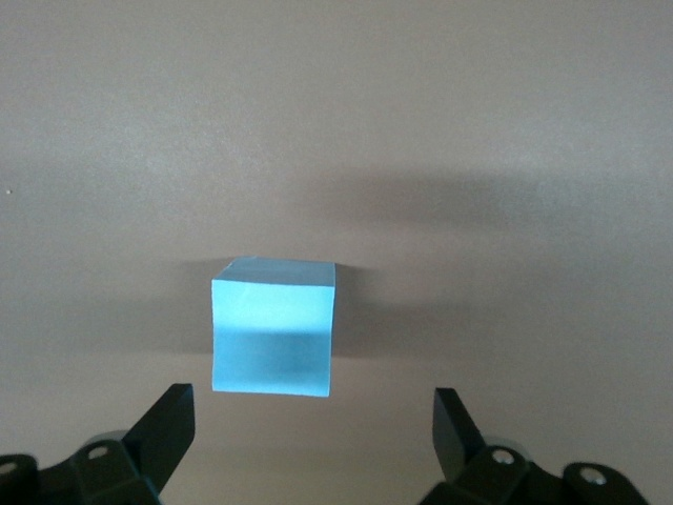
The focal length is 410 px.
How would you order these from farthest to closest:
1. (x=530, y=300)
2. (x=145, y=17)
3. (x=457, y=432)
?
(x=530, y=300) → (x=145, y=17) → (x=457, y=432)

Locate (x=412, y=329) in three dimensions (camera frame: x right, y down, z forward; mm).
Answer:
(47, 47, 265)

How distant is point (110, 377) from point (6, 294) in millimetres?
82

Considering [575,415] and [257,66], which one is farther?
[575,415]

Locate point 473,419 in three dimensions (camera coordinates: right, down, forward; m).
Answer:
(0.092, 0.111, 0.278)

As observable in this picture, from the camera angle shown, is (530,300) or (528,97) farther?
(530,300)

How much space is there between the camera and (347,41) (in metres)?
0.233

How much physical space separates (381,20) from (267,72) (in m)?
0.071

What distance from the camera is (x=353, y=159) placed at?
0.805 feet

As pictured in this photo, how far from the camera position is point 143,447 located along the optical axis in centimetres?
11.5

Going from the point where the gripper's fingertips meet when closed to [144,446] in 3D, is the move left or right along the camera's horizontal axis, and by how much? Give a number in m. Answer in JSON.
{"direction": "left", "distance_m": 0.045}

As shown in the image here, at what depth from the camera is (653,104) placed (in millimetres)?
245

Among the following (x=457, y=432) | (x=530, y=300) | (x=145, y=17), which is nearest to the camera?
(x=457, y=432)

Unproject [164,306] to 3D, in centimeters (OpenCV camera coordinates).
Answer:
(-11.1, 3.1, 25.8)

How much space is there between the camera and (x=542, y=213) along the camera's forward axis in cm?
25.4

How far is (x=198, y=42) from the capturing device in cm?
23.1

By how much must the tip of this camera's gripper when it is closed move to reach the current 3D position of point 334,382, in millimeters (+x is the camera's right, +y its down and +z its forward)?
(7, 21, 106)

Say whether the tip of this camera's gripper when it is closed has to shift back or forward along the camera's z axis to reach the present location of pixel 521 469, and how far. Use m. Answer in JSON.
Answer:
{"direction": "back", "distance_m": 0.064}

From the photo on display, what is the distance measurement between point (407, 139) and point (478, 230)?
0.072 metres

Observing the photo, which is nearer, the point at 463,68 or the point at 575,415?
the point at 463,68

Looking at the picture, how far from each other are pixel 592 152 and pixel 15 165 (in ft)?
1.143

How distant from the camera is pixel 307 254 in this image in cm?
25.5

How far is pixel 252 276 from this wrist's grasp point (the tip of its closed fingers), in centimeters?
7.5

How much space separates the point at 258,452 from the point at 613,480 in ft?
0.769

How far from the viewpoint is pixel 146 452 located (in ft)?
0.379

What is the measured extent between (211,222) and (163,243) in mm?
33

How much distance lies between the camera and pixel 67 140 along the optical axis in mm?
238
